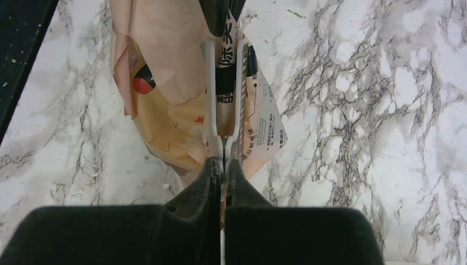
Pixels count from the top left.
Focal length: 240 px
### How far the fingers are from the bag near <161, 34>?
10.4 cm

